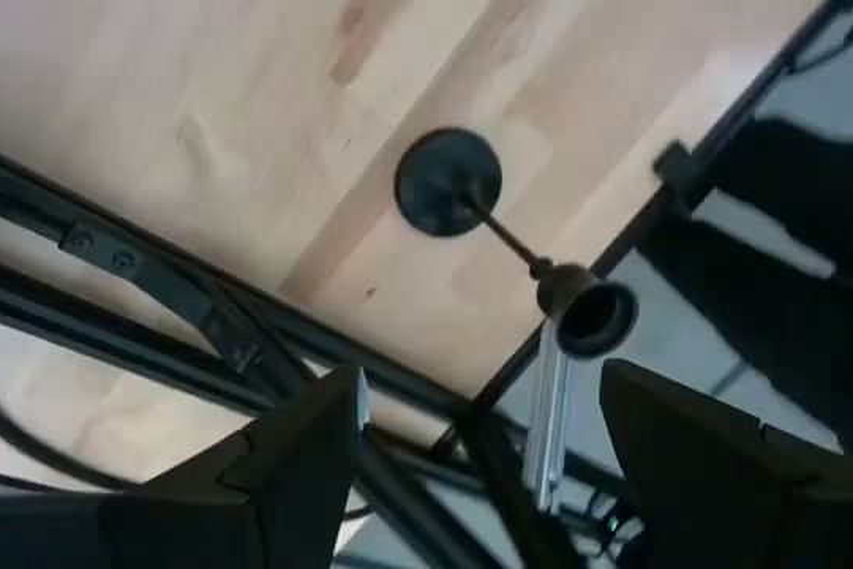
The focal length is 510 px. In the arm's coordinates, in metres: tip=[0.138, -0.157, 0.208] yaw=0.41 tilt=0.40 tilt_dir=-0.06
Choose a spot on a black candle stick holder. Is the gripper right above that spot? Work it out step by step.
Black candle stick holder: pixel (449, 179)
Where the gripper would land: (313, 143)
Offset right in the picture ≈ 0.075 m
Offset up in the picture ≈ -0.025 m
Picture right, in the arm's axes = (cos(yaw), sin(yaw)) = (cos(0.41), sin(0.41)) = (0.917, 0.399)
Picture up, in the arm's axes = (-sin(yaw), cos(yaw)) = (-0.399, 0.917)
Move = offset right × picture right + offset up × picture up = 0.075 × (0.917, 0.399) + (-0.025) × (-0.399, 0.917) = (0.079, 0.007) m
Goal = tip + move = (0.138, -0.157) + (0.079, 0.007) = (0.217, -0.150) m
Length of the move = √(0.079² + 0.007²) = 0.079 m
Lined up (within 0.02 m)? 0.079 ≥ 0.02, so no
